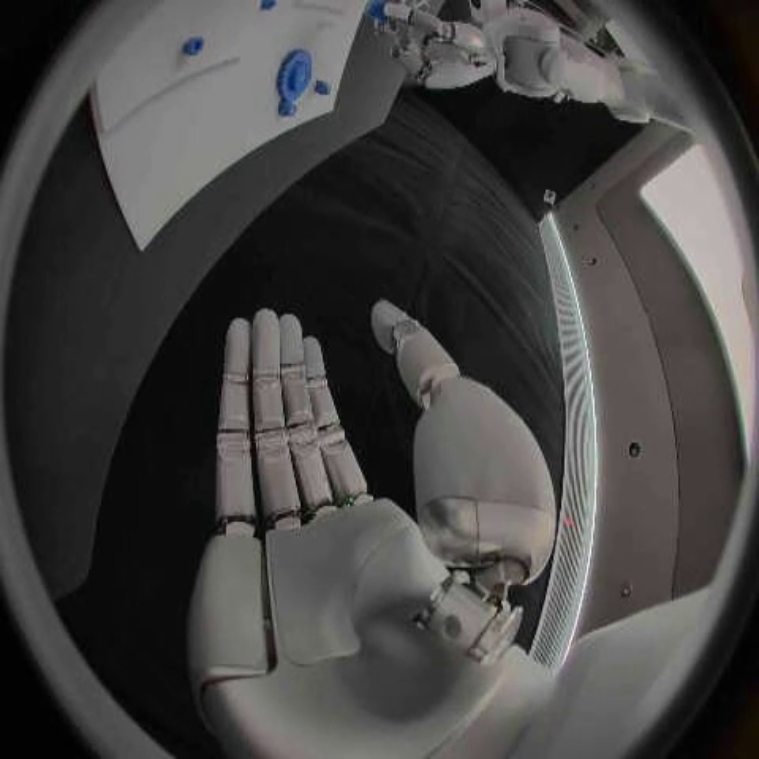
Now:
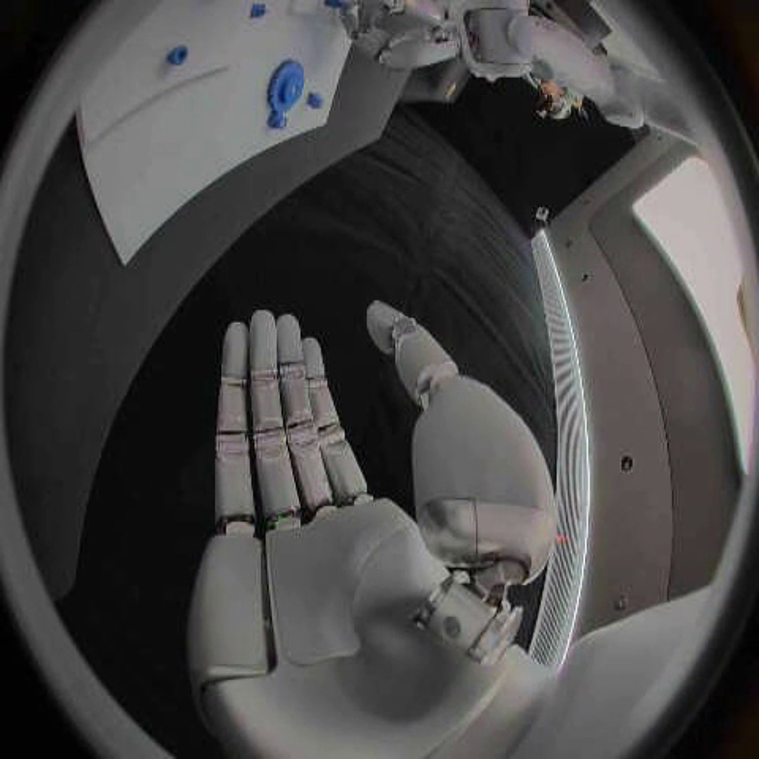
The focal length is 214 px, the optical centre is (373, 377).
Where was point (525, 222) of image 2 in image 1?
[532, 205]
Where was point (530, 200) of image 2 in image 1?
[537, 183]
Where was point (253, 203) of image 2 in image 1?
[265, 189]
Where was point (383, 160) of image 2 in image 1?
[389, 145]
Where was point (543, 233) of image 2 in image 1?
[550, 216]
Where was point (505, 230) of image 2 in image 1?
[512, 213]
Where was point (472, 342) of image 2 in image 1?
[480, 325]
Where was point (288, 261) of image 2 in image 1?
[297, 247]
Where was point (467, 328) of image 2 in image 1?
[475, 311]
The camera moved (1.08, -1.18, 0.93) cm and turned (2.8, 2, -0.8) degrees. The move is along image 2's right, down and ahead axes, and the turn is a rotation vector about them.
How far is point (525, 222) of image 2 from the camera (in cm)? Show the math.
Same point in image 1: (532, 205)
Lens distortion: too large to triangulate
Depth ≈ 188.7 cm
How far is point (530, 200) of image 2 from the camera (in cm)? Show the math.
Same point in image 1: (537, 183)
Lens distortion: too large to triangulate
Depth ≈ 165.3 cm
